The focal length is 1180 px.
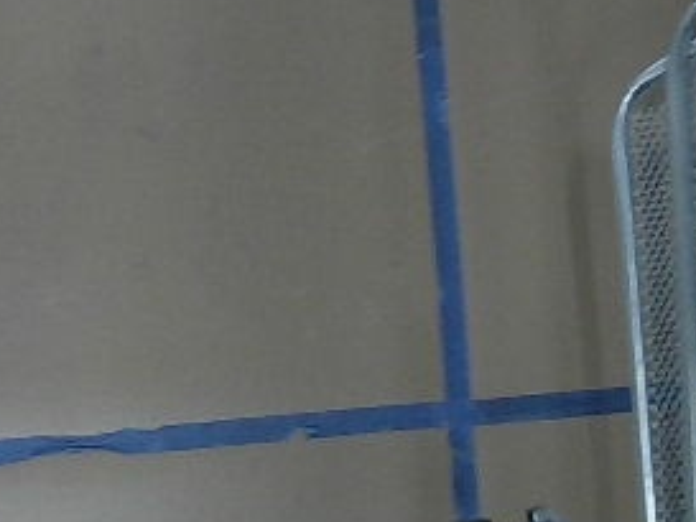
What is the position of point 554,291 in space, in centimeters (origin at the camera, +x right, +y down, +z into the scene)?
(7.7, 1.1, 43.8)

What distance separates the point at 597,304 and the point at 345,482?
4.58 inches

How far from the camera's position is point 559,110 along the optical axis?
440 mm

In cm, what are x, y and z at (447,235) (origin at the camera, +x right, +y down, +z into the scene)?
(3.7, -1.0, 44.2)

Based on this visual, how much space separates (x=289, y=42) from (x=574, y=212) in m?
0.124

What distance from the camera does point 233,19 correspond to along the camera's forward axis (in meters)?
0.451

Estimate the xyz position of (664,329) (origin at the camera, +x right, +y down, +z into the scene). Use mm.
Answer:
(117, 25, 427)

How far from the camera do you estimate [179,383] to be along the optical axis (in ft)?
1.467

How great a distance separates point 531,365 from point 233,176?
0.433 feet

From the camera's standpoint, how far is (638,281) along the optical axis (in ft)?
1.416

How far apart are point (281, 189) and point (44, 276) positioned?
9.4 centimetres

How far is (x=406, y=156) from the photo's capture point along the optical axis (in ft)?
1.457

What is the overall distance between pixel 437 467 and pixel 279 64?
162mm

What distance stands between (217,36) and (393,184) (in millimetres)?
85

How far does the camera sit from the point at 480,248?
44.1 centimetres

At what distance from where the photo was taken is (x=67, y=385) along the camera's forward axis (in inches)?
17.71

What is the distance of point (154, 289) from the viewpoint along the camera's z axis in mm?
449

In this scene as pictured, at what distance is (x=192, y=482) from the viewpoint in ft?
1.460
